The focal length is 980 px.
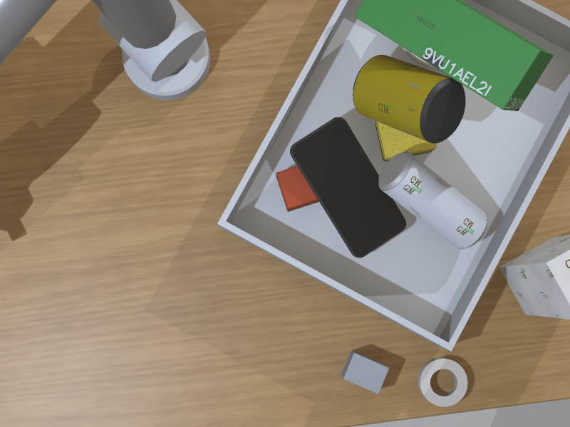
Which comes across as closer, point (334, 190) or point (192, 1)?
point (334, 190)

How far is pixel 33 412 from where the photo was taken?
1164mm

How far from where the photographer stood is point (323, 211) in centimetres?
118.0

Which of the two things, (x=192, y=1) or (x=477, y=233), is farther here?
(x=192, y=1)

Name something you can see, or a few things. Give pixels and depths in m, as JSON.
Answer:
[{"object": "can", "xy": [409, 98], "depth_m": 1.051}]

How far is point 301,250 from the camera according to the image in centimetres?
117.6

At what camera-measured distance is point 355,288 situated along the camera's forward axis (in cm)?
117.3

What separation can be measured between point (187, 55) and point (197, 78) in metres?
0.088

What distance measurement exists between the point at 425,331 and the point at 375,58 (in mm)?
313

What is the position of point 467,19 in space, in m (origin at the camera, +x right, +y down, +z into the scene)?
(0.193, -0.206, 1.036)

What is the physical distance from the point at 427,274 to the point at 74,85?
0.487 meters

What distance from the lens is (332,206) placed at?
1.131 m

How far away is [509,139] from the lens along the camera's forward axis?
118.7cm

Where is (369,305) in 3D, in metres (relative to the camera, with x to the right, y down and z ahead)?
(0.095, 0.104, 1.100)

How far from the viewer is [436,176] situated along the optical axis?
43.64 inches

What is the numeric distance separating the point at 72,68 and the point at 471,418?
106.4cm

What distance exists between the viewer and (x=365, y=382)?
3.684 feet
